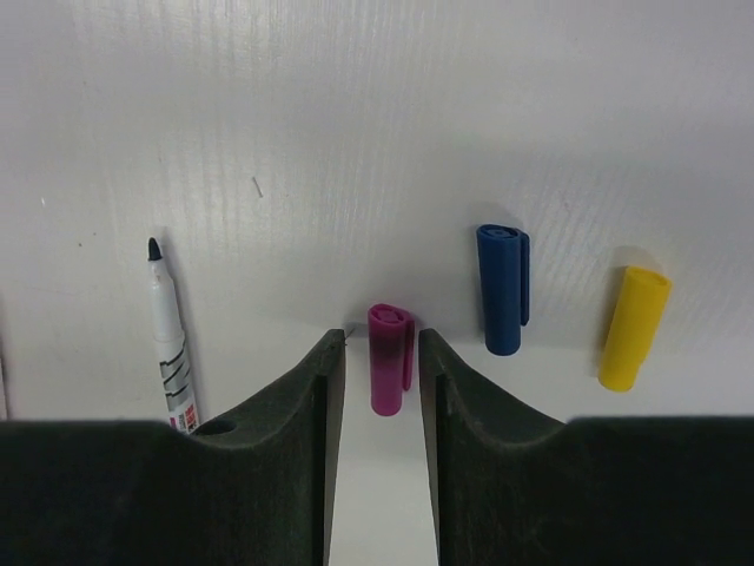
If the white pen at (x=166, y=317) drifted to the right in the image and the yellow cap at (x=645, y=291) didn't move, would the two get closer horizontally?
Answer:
Yes.
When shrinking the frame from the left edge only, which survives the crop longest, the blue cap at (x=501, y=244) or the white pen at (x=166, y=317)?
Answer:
The blue cap.
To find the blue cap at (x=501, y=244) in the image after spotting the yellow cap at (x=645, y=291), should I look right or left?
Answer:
Left.
